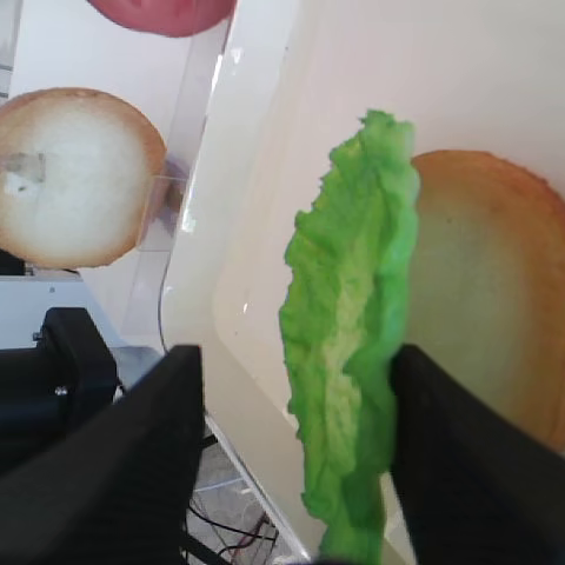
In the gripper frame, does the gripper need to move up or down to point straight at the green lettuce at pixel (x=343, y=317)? up
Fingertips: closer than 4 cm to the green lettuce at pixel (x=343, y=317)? yep
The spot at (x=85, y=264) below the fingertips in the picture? nope
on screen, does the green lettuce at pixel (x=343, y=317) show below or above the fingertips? above
